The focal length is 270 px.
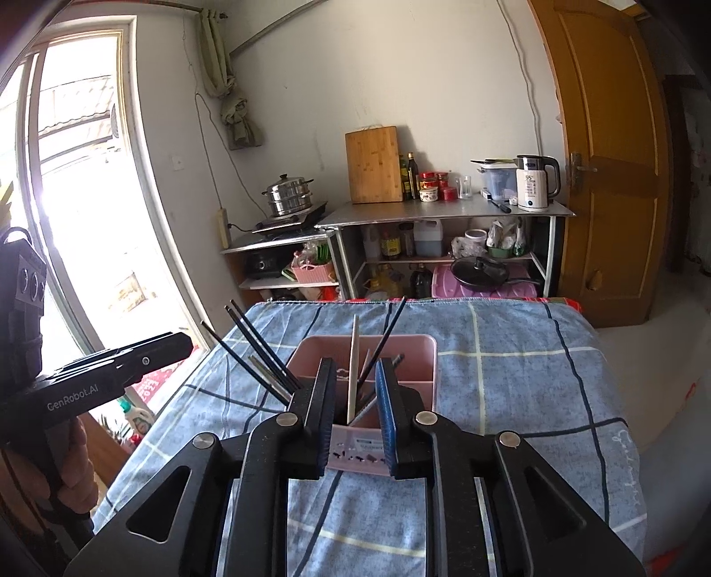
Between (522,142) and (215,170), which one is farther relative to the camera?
(215,170)

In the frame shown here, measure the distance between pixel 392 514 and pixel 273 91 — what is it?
6.562 feet

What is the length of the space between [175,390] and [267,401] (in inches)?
49.49

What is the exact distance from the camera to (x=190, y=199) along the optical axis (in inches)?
48.84

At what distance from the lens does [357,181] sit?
1.494 metres

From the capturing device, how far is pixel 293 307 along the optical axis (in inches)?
25.86

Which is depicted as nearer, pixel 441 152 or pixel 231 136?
pixel 441 152

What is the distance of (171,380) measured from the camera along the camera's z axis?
1.365m

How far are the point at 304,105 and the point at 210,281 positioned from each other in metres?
1.217

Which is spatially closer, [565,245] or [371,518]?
[371,518]

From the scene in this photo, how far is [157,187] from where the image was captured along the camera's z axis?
3.410 ft

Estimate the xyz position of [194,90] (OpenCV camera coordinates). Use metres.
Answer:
(-0.943, -1.230, 1.055)

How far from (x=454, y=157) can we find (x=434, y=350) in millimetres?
1423

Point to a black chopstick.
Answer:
(382, 339)

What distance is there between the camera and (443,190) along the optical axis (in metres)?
1.336

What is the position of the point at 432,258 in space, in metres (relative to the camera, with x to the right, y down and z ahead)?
(0.443, -0.223, 1.493)

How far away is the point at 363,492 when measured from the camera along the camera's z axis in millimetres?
256

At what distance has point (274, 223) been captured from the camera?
4.525 feet
